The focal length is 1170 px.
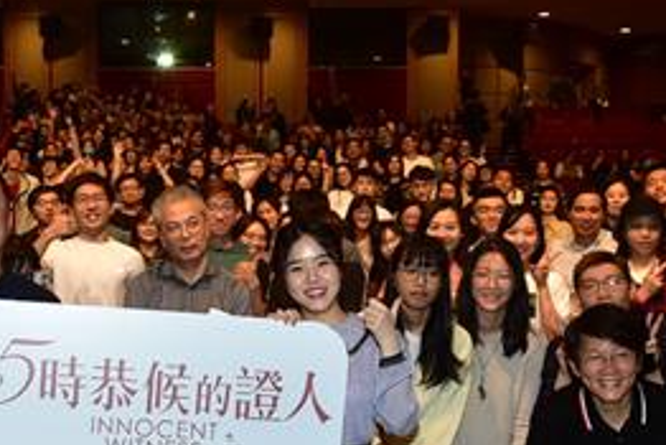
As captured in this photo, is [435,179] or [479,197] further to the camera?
[435,179]

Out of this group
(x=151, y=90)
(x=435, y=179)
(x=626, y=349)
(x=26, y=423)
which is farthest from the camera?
(x=151, y=90)

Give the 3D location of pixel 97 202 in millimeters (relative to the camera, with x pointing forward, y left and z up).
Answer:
(4610, 931, 84)

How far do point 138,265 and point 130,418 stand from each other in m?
2.17

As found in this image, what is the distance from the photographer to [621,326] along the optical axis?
3.08m

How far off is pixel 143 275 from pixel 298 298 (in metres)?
1.13

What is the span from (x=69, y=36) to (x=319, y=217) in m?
19.5

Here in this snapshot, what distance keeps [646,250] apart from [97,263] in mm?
2140

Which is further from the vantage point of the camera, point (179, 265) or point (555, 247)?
point (555, 247)

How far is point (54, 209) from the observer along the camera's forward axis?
538 cm

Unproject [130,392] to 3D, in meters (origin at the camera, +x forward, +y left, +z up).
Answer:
(2.54, 0.44, -0.37)

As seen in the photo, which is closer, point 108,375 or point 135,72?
point 108,375

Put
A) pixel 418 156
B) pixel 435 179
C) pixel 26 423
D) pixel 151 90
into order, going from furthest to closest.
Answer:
pixel 151 90 → pixel 418 156 → pixel 435 179 → pixel 26 423

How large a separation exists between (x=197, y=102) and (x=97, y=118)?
5.72 meters

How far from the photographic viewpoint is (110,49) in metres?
22.2

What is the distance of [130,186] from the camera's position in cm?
625

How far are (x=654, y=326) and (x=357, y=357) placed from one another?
1718mm

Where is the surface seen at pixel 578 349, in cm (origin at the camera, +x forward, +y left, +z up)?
(314, -63, -33)

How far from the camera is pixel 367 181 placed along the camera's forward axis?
963 centimetres

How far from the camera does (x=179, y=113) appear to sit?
792 inches

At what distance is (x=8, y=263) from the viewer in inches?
153

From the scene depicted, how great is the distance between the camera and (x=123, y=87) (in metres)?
22.3

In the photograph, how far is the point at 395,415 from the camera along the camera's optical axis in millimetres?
2795
